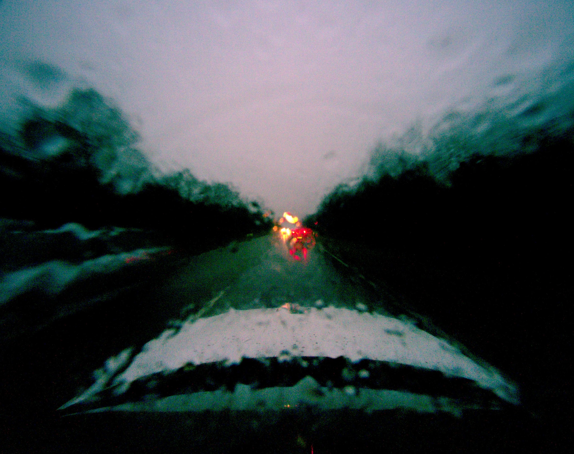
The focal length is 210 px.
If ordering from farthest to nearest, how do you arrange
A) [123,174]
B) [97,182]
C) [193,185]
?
[193,185] → [123,174] → [97,182]

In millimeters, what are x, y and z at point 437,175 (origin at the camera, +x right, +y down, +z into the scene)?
(10338, -3478, 15192)

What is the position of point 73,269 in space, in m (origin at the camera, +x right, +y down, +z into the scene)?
(-2.91, 0.58, 2.87)

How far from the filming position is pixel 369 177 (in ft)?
61.9

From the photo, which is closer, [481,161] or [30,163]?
[30,163]

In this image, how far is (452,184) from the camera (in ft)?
43.2

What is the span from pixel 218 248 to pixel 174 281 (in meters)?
11.6

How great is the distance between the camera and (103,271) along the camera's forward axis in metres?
3.19

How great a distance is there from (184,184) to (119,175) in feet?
42.9

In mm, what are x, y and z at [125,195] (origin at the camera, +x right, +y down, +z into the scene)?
(-10535, -1892, 13669)

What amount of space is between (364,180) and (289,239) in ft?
29.9

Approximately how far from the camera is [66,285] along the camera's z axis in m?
2.70

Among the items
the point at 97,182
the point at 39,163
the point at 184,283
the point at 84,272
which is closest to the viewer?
the point at 84,272

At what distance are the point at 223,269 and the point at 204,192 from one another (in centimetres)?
2081

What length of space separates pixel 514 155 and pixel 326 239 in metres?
16.9

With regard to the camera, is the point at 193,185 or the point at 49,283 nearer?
the point at 49,283

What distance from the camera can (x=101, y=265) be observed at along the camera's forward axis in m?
3.22

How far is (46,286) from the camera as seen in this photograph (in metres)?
2.56

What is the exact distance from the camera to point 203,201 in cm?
2601

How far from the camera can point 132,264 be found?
3.71 metres

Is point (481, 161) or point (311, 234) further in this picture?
point (311, 234)

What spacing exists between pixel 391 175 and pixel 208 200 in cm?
2008

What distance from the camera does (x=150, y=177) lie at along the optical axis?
16938mm
